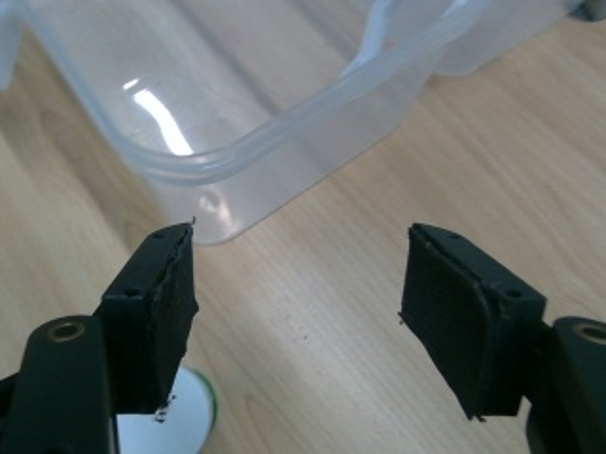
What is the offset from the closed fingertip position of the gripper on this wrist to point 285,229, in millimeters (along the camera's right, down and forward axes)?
(-9, -5, 131)

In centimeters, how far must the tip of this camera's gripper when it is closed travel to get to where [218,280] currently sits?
12.5

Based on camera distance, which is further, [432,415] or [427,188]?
[427,188]

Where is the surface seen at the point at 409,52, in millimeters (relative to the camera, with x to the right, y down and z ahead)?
(45, -75, 180)

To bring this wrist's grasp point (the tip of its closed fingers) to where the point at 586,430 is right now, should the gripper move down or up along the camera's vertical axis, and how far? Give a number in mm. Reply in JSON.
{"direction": "down", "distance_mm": 19}

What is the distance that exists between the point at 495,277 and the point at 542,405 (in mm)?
22

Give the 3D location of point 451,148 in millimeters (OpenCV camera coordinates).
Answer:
(98, -52, 283)

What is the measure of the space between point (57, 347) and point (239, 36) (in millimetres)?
281

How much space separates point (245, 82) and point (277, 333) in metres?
0.17

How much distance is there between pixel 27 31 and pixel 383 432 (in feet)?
1.11

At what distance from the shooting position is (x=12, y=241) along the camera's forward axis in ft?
0.71

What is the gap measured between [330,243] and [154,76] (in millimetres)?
163

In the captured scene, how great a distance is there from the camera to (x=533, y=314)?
72 millimetres

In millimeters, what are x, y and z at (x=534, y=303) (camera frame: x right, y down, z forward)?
(38, 13, 71)

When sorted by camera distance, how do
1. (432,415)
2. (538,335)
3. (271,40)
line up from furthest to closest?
(271,40), (432,415), (538,335)

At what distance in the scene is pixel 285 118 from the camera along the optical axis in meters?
0.16

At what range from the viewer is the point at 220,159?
0.15m

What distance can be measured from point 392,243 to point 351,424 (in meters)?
0.10

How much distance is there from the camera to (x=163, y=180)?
14.9 cm

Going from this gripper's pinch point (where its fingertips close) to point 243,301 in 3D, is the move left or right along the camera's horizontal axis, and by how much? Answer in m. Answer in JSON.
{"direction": "left", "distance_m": 0.031}

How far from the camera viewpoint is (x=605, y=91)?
32.3cm

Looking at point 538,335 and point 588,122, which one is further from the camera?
point 588,122

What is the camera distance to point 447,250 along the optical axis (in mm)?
88

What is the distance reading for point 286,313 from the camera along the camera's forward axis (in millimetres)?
226

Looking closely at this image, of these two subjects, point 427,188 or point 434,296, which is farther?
point 427,188

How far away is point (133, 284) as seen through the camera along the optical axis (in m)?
0.07

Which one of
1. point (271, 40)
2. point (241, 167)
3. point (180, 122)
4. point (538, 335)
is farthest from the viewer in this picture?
point (271, 40)
